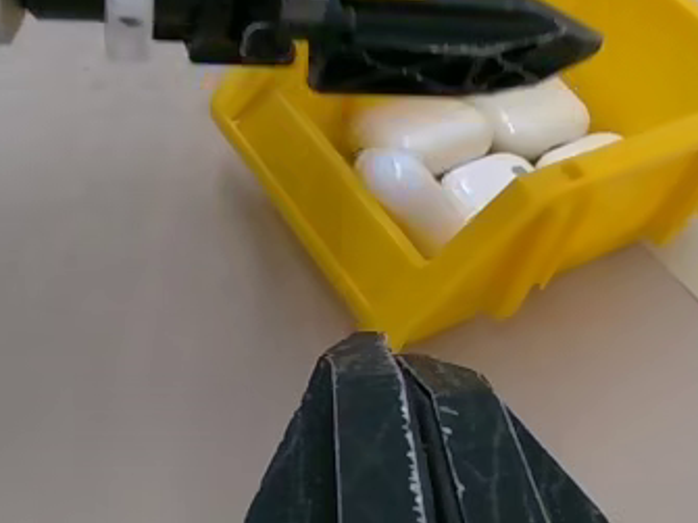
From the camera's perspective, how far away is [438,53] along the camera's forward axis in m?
0.22

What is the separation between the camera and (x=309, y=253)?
29.8 cm

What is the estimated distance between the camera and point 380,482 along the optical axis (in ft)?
0.21

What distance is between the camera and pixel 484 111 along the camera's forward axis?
0.33 m

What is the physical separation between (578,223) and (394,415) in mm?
207

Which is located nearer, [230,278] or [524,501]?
[524,501]

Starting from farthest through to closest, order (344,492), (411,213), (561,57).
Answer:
(411,213) > (561,57) > (344,492)

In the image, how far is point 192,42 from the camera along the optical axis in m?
0.21

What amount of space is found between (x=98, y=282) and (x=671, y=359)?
205 millimetres

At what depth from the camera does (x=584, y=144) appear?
13.07 inches

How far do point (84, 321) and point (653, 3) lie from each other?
248 mm

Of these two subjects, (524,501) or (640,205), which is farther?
(640,205)

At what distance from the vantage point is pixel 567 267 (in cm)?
31.3

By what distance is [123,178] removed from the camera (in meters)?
0.30

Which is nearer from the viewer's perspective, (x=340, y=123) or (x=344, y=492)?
(x=344, y=492)

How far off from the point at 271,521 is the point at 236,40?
0.555 feet

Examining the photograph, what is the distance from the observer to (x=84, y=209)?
290mm

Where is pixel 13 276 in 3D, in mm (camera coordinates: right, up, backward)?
(-109, -5, -266)

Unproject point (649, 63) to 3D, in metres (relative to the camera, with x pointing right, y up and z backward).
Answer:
(0.120, 0.079, -0.339)

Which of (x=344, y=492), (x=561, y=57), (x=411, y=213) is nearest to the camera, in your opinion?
(x=344, y=492)

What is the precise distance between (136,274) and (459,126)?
0.441ft

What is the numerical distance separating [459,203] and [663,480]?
0.382ft

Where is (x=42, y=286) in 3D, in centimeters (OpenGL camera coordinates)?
(-10.0, -0.8, -26.6)
